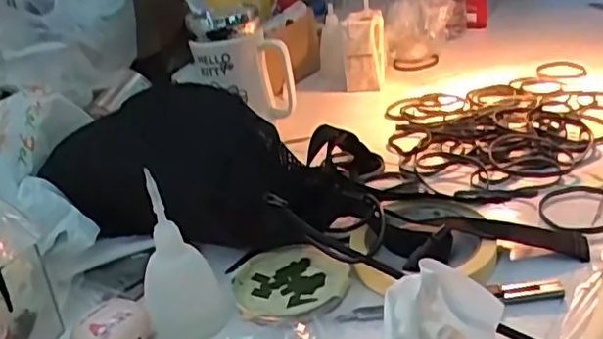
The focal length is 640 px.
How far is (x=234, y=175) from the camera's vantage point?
1.566 ft

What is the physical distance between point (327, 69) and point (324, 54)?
21 mm

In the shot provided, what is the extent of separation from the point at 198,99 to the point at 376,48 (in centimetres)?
30.6

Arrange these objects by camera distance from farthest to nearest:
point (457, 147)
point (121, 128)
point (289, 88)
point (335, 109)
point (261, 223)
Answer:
1. point (335, 109)
2. point (289, 88)
3. point (457, 147)
4. point (121, 128)
5. point (261, 223)

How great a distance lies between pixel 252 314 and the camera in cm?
41.5

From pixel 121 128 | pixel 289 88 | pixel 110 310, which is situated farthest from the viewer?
pixel 289 88

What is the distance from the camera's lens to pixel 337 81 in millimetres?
832

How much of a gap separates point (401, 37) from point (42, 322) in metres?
0.622

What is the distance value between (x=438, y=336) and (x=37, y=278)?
0.850 feet

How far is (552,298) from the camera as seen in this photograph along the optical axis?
39.0cm

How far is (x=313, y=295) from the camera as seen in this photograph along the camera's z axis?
0.434 meters

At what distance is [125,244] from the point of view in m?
0.493

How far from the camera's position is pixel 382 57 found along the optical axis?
78.5cm

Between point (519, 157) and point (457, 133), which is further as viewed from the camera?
point (457, 133)

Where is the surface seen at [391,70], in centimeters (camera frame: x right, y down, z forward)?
(11.9, -13.2, 84.6)

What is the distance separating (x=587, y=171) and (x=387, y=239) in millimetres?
200

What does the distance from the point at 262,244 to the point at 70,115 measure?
22.0 centimetres

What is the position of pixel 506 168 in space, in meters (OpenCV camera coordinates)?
(0.174, -0.001, 0.539)

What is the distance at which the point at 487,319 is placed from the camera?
1.139 ft

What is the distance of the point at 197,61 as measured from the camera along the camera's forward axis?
655 millimetres

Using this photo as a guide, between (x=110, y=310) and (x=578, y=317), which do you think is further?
(x=110, y=310)

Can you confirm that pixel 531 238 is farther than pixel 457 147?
No

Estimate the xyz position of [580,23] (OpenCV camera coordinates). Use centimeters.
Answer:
(39.9, -20.9, 90.9)
